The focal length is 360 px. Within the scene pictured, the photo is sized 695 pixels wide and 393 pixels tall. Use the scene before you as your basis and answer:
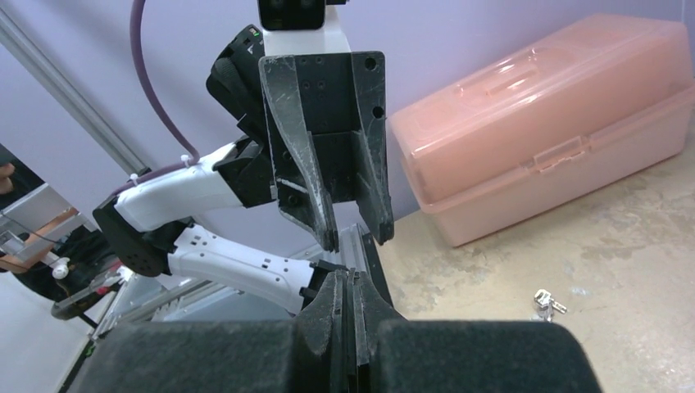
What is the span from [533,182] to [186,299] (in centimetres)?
84.7

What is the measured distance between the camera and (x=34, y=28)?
573 millimetres

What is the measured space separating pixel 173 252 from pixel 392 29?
501 millimetres

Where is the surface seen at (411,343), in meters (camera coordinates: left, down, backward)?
(-0.005, 0.013, -0.033)

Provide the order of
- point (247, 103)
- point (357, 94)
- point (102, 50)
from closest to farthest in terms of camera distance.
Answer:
point (357, 94)
point (247, 103)
point (102, 50)

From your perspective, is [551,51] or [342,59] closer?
[342,59]

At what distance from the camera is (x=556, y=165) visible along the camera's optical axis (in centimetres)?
52.1

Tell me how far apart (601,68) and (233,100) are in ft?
1.57

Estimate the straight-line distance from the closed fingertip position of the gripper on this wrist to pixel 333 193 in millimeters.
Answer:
110

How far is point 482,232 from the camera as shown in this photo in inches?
23.90

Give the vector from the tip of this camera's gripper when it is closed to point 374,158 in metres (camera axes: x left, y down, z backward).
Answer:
(-0.013, -0.050, -0.052)

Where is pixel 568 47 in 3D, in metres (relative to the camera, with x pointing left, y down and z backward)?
(-0.331, -0.237, -0.543)

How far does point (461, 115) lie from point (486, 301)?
28.1 cm

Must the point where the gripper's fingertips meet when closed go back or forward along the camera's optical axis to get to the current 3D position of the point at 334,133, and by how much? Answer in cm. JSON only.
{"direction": "forward", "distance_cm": 9.0}

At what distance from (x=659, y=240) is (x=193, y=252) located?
62.9 cm

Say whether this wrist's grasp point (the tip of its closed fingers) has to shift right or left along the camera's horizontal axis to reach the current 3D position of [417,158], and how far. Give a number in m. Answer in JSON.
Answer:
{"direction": "right", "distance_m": 0.096}

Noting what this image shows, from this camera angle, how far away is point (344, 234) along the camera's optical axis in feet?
2.68

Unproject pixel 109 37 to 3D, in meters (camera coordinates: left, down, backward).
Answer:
(0.409, -0.274, -0.587)

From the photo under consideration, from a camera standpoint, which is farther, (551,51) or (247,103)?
(551,51)

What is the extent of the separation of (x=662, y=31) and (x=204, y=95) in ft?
2.31

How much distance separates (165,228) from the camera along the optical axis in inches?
18.70

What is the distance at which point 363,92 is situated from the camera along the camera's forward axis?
219 mm

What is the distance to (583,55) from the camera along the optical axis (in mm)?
503

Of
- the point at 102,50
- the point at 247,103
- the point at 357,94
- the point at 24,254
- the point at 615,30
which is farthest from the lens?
the point at 24,254

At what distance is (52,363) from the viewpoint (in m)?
2.03

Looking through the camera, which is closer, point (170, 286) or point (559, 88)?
point (559, 88)

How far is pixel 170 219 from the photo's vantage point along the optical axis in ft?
1.44
